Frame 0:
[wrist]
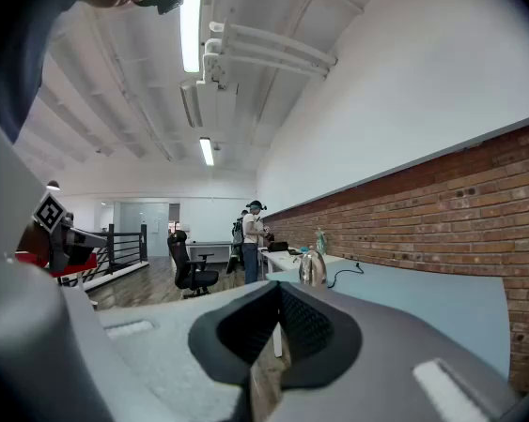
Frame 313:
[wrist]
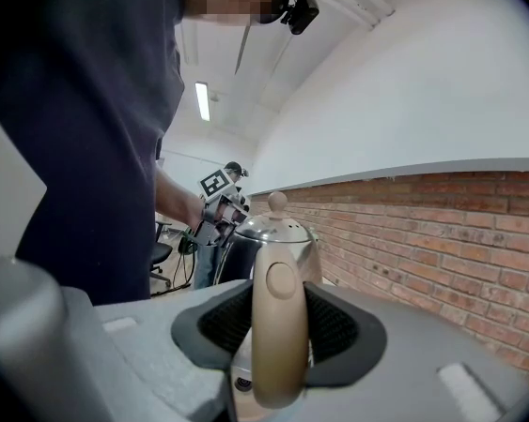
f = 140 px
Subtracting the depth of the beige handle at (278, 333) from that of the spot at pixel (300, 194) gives 127 cm.
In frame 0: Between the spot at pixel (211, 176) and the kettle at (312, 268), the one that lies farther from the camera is the spot at pixel (211, 176).
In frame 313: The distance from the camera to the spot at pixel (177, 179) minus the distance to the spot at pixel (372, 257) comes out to 268 cm.
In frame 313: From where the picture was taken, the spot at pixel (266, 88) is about 207 cm away.
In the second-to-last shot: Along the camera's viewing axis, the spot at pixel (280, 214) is 282 cm out.
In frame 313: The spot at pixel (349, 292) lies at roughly 8 cm from the camera.
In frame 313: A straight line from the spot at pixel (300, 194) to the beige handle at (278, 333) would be 134 cm long.
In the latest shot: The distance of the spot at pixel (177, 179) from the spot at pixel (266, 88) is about 279 cm.
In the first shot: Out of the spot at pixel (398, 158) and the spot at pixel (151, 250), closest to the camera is the spot at pixel (398, 158).
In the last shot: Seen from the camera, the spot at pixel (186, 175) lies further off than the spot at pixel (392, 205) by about 276 cm.
